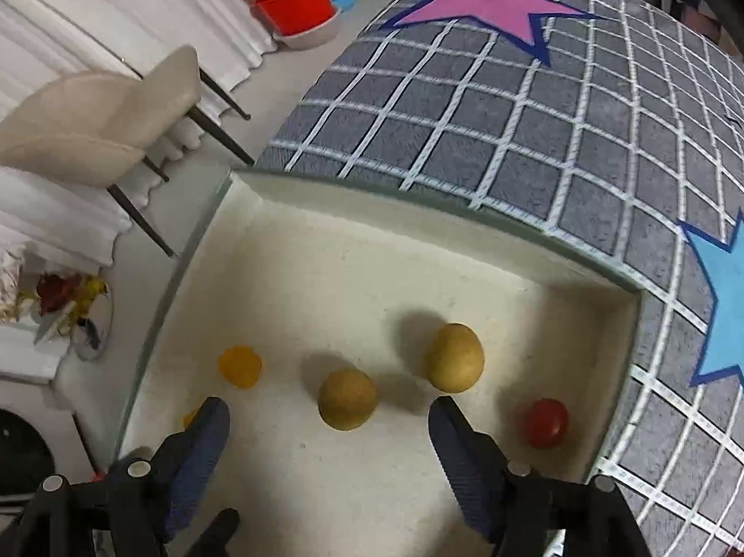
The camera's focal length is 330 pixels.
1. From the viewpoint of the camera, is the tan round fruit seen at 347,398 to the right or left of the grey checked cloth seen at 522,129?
Left
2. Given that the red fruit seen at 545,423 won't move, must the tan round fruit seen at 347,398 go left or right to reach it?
Right
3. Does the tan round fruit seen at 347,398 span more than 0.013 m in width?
Yes
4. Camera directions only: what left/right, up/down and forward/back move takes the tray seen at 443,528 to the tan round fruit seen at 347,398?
0.043 m left, 0.061 m up, 0.009 m forward
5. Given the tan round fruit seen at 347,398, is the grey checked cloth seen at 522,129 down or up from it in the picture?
Up
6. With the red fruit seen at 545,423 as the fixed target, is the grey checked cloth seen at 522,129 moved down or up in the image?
Down
